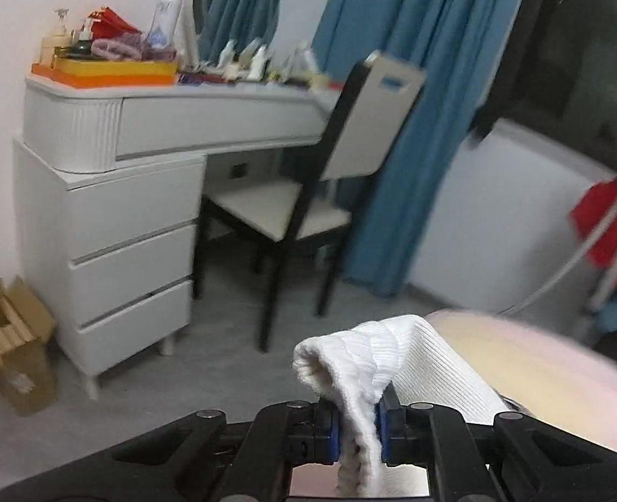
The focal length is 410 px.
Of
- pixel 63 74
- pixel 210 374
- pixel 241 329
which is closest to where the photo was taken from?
pixel 63 74

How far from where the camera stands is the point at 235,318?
144.6 centimetres

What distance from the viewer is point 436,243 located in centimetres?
170.2

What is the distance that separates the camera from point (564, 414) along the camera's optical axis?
380 mm

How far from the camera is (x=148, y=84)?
2.548 feet

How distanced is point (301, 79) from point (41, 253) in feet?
3.246

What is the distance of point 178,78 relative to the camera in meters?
0.897

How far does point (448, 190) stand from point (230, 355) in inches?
42.50

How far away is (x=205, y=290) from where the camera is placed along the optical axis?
153.8cm

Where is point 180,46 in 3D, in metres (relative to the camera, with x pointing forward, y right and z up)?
(1.111, -0.411, 0.638)

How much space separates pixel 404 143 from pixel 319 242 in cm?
57.7

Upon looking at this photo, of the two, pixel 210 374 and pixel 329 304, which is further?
pixel 329 304

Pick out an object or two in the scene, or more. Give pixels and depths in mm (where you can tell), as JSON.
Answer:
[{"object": "garment", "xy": [388, 361]}, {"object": "cardboard box", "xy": [6, 340]}, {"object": "chair", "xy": [312, 203]}, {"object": "white dresser", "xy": [126, 214], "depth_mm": 836}]

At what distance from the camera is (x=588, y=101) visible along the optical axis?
49.45 inches

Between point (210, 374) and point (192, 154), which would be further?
point (210, 374)

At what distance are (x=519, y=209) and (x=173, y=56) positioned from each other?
133.6 cm

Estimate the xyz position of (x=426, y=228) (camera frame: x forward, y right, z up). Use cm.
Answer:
(170.1, 50.6, 10.3)

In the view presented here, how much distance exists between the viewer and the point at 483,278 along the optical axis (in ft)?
5.274
